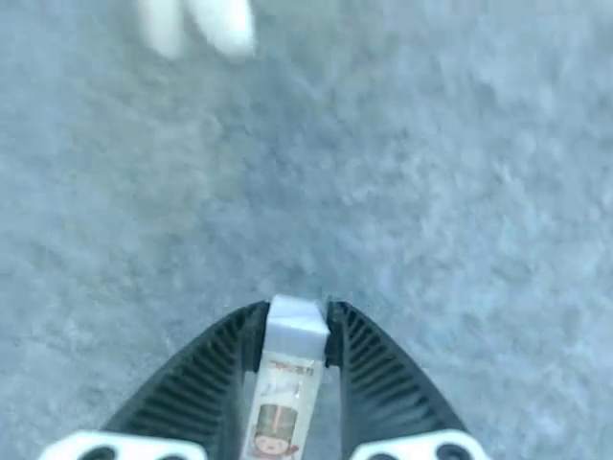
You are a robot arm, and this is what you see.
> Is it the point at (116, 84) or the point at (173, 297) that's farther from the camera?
the point at (116, 84)
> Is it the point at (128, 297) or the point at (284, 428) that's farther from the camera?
the point at (128, 297)
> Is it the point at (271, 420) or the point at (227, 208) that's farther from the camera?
the point at (227, 208)
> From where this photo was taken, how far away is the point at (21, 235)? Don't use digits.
eight inches
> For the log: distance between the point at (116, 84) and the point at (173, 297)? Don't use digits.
four inches
